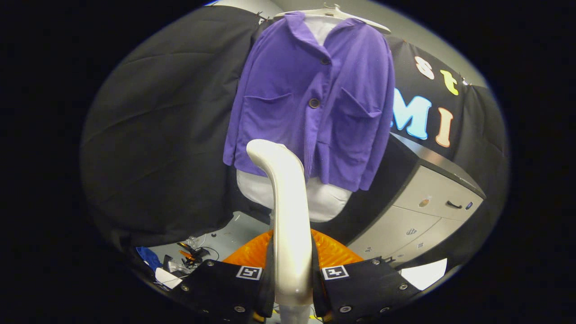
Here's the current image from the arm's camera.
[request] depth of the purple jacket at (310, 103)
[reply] 25.3 cm
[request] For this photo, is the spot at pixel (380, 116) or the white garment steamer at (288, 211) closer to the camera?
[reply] the white garment steamer at (288, 211)
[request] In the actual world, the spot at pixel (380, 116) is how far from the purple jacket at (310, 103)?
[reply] 15.5 cm
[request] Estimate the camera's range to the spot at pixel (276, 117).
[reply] 29.3 cm
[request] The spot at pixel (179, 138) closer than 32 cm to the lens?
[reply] no
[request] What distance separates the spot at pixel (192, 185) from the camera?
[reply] 78.7 cm
